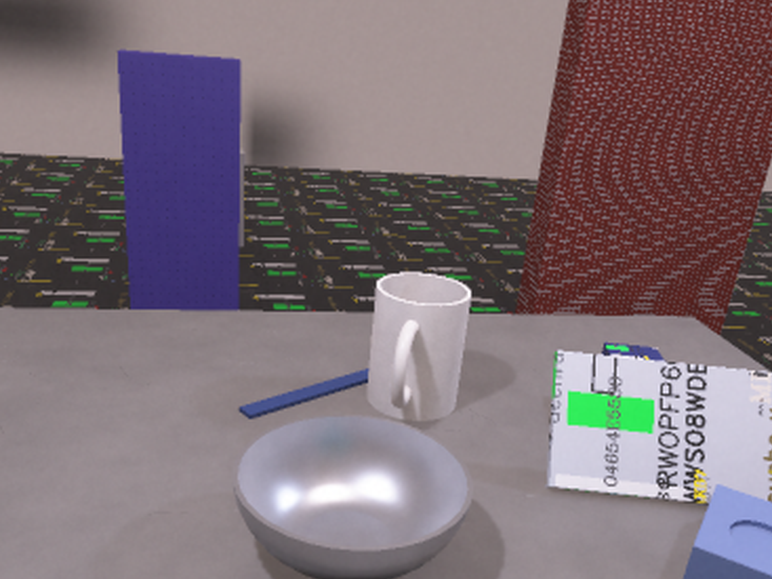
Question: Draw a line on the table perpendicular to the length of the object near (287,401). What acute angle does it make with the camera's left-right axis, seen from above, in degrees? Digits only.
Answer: 47

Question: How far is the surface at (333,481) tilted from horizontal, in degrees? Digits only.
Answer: 43

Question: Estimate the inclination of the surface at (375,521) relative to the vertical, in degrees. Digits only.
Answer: 88

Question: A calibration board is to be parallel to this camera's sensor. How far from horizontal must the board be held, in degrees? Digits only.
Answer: 70

